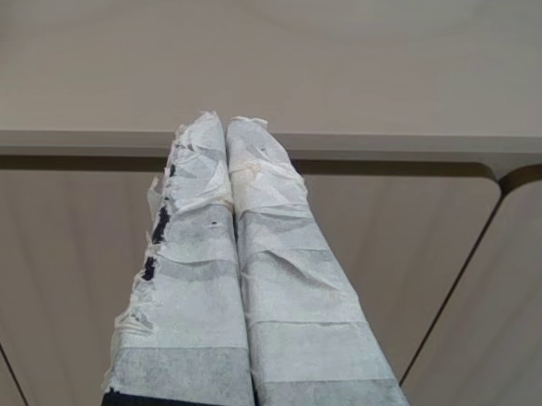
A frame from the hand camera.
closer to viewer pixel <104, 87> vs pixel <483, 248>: pixel <104, 87>
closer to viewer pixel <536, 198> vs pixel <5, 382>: pixel <536, 198>
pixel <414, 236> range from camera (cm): 48.7
